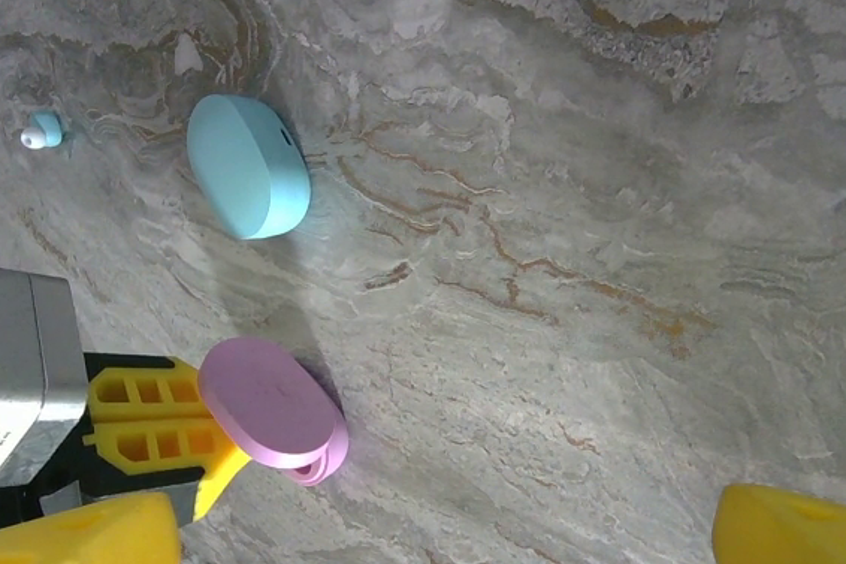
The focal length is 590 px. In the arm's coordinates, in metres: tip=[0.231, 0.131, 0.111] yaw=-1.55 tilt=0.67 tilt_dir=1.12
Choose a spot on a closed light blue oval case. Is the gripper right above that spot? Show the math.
Closed light blue oval case: at (247, 165)
Where the gripper would land: (636, 369)
Error right in the picture ≈ -0.138 m
Error up in the picture ≈ 0.066 m
Picture right, in the arm's axes = (cos(yaw), sin(yaw)) = (cos(-1.55), sin(-1.55)) = (0.021, -1.000)
Picture up, in the arm's axes = (-sin(yaw), cos(yaw)) = (1.000, 0.021)
Move = error right * picture right + error up * picture up = -0.138 * (0.021, -1.000) + 0.066 * (1.000, 0.021) = (0.063, 0.139) m
New position = tip + move = (0.231, 0.131) + (0.063, 0.139) = (0.294, 0.270) m
Distance to move = sqrt(0.063^2 + 0.139^2) = 0.153 m
Lined up (within 0.02 m)? 0.153 >= 0.02, so no
